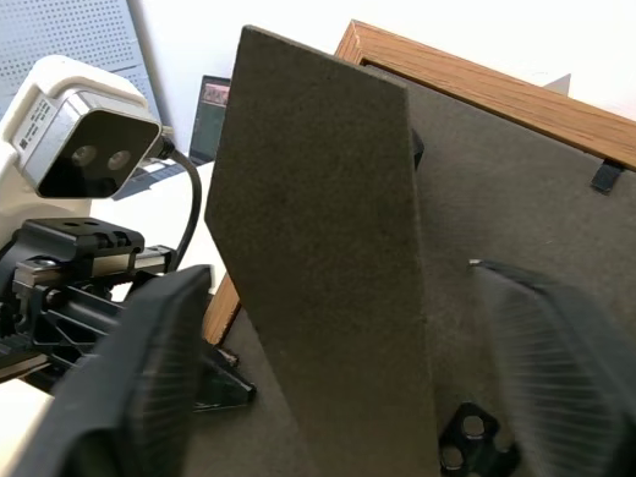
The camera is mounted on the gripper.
If you stretched a string from the fold-out stand at pixel (x=324, y=272) straight to the surface at (x=434, y=427), how long would it be? -> 55 mm
If you stretched a string from the surface at (x=45, y=137) straight to the surface at (x=443, y=168), how long would it be? -> 124 mm
If you stretched a string from the surface at (x=244, y=372) straight to the surface at (x=417, y=449), how long would it be? -> 67 mm
If you stretched a string from the surface at (x=351, y=297) straight to the surface at (x=505, y=149), how long would it be? -> 57 mm
How far is the fold-out stand at pixel (x=324, y=272) from me, looking through this camera? -> 107 mm
depth of the surface at (x=443, y=168) -> 132 mm
Please tell me the depth of the surface at (x=505, y=149) as seen from the camera. -> 126 mm
Let me know the depth of the surface at (x=244, y=372). -> 170 mm
